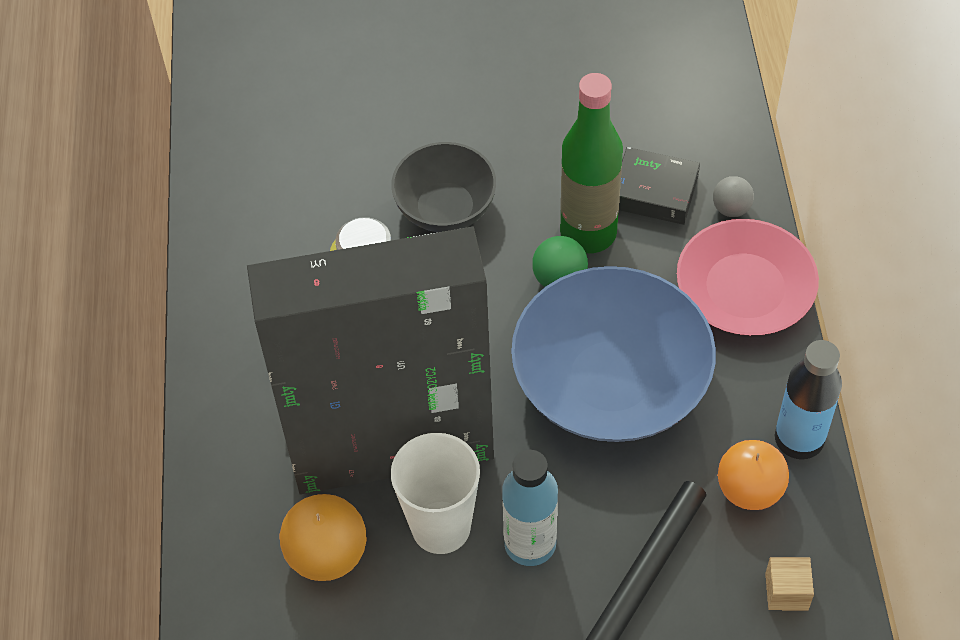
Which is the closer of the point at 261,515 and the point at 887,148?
the point at 261,515

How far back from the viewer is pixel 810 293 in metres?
1.672

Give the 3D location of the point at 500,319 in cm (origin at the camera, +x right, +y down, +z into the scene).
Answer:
(2.1, -0.1, 168.8)

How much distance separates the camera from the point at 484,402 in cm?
150.7

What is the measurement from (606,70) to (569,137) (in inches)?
10.95

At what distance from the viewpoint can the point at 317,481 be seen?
61.82 inches

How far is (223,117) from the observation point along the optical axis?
6.049 ft

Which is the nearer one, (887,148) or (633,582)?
(633,582)

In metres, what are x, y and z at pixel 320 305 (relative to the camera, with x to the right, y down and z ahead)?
(-0.128, -0.012, 1.335)

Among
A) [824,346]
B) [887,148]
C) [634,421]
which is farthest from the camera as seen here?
[887,148]

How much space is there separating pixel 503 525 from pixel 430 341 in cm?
21.5

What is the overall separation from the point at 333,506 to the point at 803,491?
1.462 ft

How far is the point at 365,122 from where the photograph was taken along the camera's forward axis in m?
1.834

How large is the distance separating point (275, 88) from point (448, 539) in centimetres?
61.2

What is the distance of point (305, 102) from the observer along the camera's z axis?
6.078 ft

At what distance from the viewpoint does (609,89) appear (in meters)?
1.549

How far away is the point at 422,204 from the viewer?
176.5 centimetres
